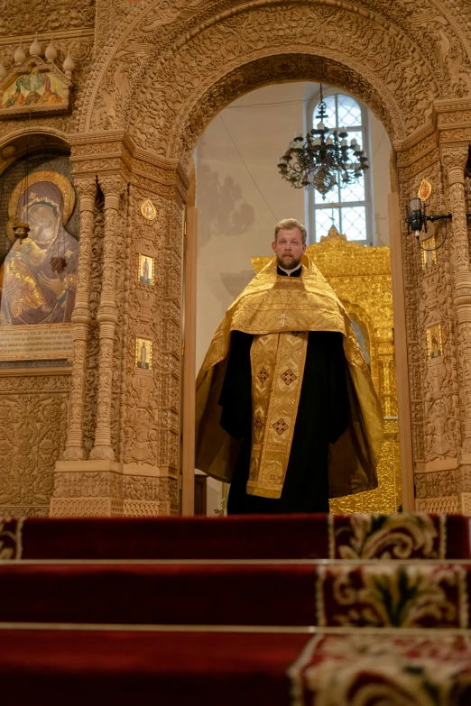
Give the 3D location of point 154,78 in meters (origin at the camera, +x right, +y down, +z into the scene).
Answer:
(-0.79, -2.69, 7.60)

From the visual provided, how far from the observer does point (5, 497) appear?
23.2 feet

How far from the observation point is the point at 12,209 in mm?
7953

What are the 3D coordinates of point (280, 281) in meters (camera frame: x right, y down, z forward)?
(0.39, -0.62, 6.78)

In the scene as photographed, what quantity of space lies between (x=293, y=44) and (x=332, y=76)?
1.73 ft

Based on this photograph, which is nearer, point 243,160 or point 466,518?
point 466,518

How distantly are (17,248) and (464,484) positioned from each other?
4815 millimetres

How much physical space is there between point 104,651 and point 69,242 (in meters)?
5.99

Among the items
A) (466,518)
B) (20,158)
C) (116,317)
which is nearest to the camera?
(466,518)

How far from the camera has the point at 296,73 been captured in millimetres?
7984

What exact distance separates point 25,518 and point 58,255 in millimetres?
4652

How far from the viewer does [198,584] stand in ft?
8.98

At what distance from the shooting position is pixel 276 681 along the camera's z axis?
6.30 feet

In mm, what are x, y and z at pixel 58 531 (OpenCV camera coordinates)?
(-760, 766, 3322)

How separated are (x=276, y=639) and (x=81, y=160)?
5.82m

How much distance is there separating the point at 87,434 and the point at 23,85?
3.68m

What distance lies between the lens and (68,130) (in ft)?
25.4

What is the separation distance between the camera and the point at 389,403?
11883 millimetres

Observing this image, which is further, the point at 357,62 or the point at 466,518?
the point at 357,62

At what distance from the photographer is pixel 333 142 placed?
1338cm

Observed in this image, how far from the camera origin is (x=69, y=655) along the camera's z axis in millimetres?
2105

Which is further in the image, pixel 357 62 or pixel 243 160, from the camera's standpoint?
pixel 243 160

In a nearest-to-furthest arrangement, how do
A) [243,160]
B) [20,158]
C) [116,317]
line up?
[116,317], [20,158], [243,160]
